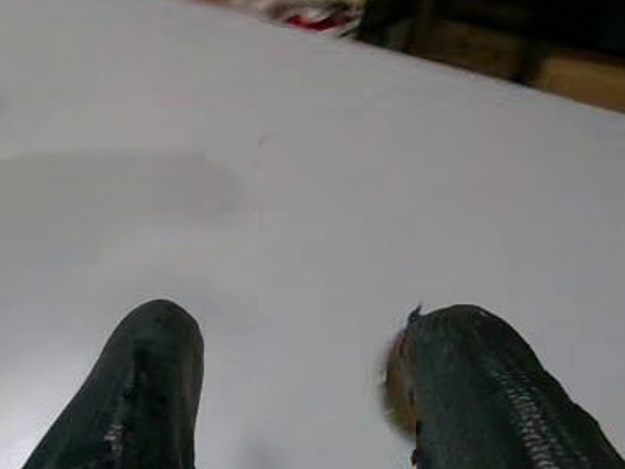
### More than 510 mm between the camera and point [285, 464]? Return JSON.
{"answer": false}

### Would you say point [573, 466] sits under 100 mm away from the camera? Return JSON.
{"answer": true}

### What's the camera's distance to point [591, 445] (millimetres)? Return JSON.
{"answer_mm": 66}

